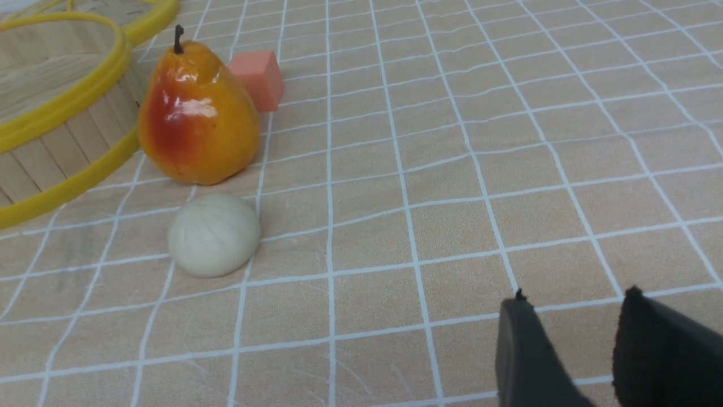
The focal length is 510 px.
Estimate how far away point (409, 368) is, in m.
0.242
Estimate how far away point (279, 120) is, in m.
0.415
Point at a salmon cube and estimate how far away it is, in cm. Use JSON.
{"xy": [257, 79], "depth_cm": 40.5}
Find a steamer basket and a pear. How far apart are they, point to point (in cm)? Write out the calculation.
Steamer basket: at (62, 113), depth ≈ 34.9 cm
Pear: at (195, 113), depth ≈ 32.0 cm
Offset in the image plane ≈ 10.0 cm
Depth offset = 34.9 − 32.0 = 2.9 cm
Straight-line distance = √(offset in the image plane² + depth offset²) = √(10.0² + 2.9²) = 10.4 cm
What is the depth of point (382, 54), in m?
0.473
